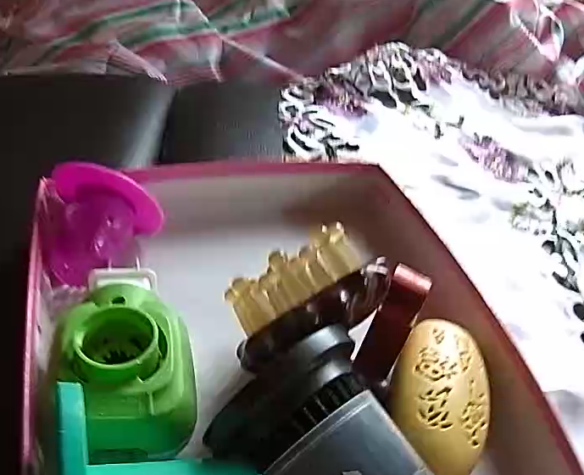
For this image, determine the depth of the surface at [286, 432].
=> Roughly 13.9 cm.
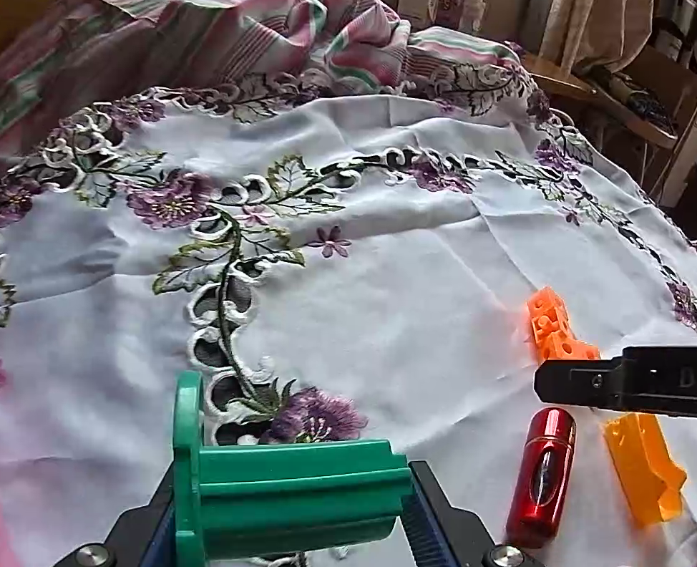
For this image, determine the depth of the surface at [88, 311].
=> Roughly 21.6 cm.
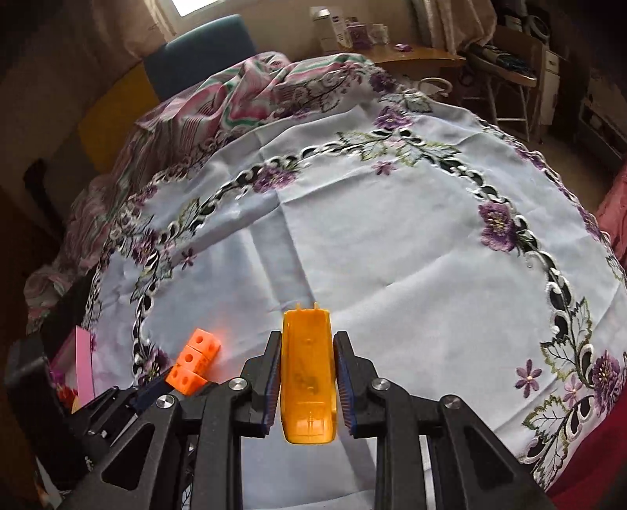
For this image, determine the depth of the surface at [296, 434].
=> Roughly 9.1 cm.
